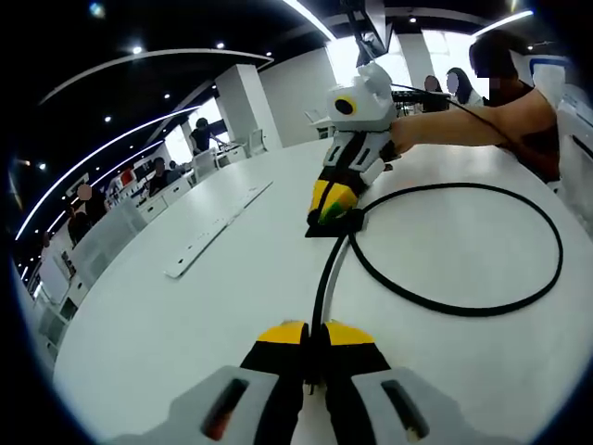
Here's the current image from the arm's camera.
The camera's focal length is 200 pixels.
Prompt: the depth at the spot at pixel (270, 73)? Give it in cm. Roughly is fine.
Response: I'd say 397 cm.

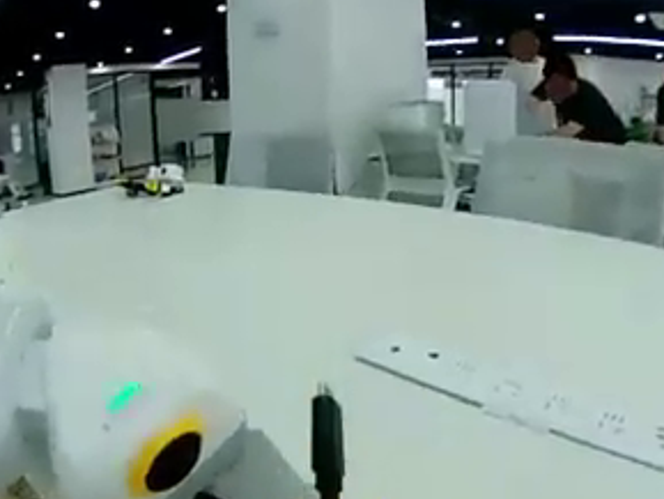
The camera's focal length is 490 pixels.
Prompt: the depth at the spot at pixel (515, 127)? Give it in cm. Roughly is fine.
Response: I'd say 227 cm.

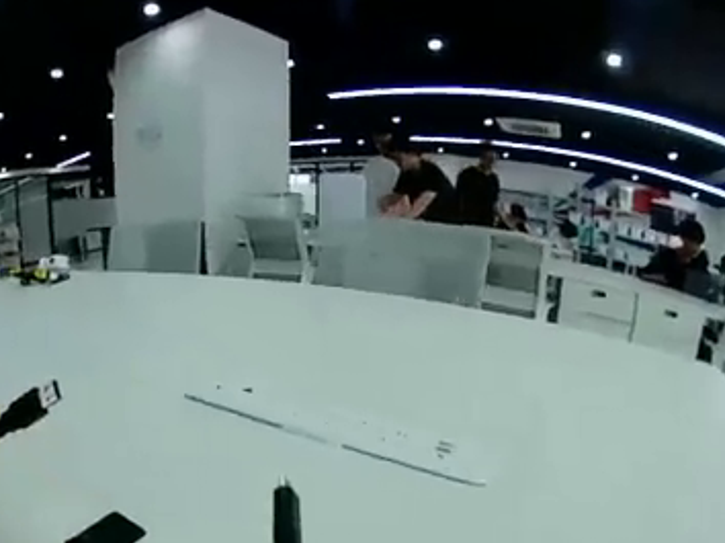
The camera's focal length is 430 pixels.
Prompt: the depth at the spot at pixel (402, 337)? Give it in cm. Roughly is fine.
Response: I'd say 64 cm.

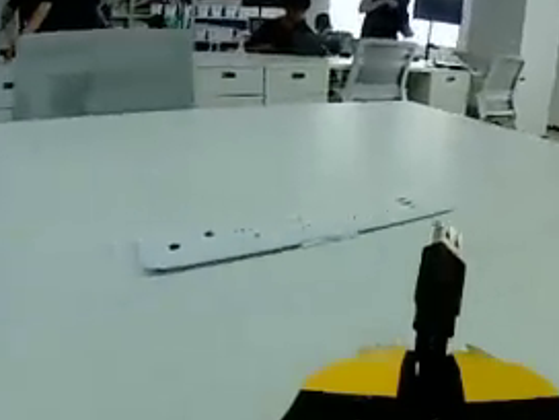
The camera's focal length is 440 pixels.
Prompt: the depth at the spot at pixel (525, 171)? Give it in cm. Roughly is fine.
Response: I'd say 53 cm.

